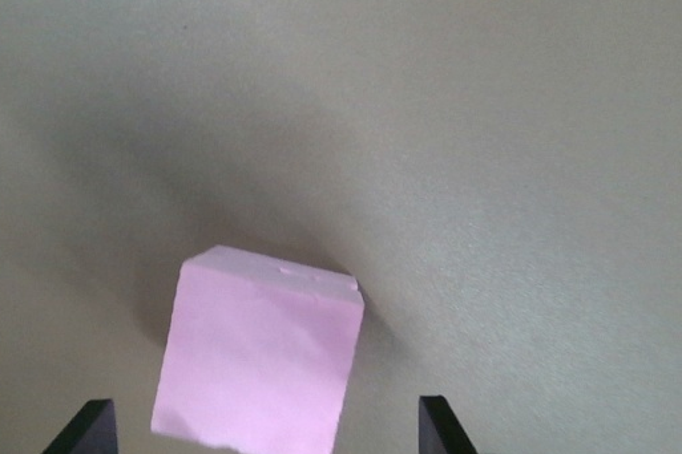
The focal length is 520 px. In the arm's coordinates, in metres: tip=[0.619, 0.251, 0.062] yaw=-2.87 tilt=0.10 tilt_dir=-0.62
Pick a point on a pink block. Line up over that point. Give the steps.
Pink block: pixel (259, 355)
Spot straight below the gripper: (270, 397)
Gap right in the image ≈ -0.003 m
Gap up in the image ≈ 0.014 m
Image right, in the arm's axes = (cos(yaw), sin(yaw)) = (cos(-2.87), sin(-2.87)) = (-0.963, -0.268)
Image up, in the arm's axes = (-sin(yaw), cos(yaw)) = (0.268, -0.963)
Move = gap right · image right + gap up · image up = -0.003 · (-0.963, -0.268) + 0.014 · (0.268, -0.963) = (0.007, -0.013) m
New position = tip + move = (0.619, 0.251) + (0.007, -0.013) = (0.626, 0.238) m
Distance to move = √(0.007² + (-0.013)²) = 0.015 m
Already lined up (within 0.02 m)? 0.015 < 0.02, so yes
